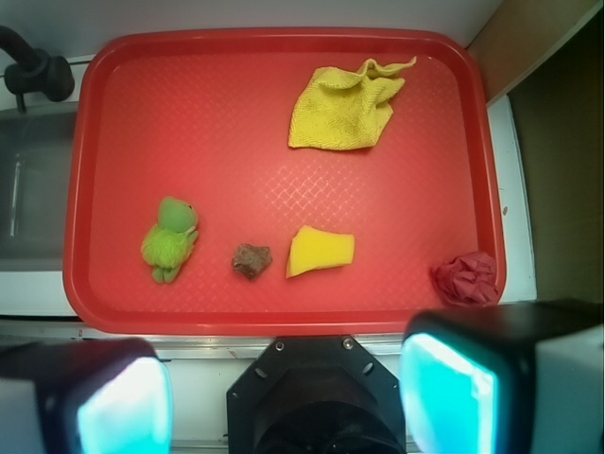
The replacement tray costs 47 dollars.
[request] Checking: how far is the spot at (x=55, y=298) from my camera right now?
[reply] 11.9 inches
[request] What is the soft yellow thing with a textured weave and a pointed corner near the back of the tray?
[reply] It is a crumpled yellow cloth.
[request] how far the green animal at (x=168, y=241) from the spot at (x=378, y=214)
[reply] 8.0 inches
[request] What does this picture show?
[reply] It shows a red tray holding a few small objects, seen from above with a gripper at the bottom of the view.
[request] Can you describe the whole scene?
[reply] A red tray sits on a white surface with a yellow cloth, a green stuffed toy, a small brown lump, a yellow piece and a crumpled reddish item on it. A sink with a dark faucet is on the left, and a wooden panel is at the upper right. Parts of a black gripper with bright cyan patches fill the bottom of the view.
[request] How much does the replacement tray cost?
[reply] The replacement tray costs 47 dollars.
